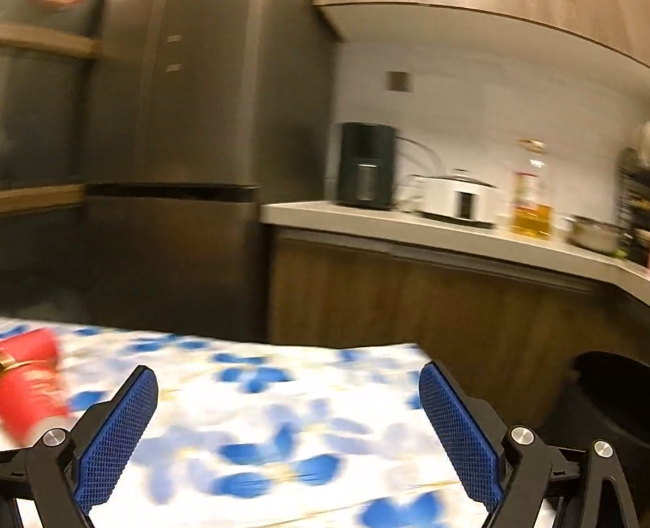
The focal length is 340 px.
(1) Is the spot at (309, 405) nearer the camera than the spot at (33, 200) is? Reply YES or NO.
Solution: YES
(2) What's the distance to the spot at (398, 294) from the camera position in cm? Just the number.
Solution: 83.9
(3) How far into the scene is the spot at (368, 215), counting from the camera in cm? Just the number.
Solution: 87.5
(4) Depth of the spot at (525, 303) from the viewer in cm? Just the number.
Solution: 74.0
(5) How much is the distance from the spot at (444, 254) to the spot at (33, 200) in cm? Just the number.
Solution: 129.0
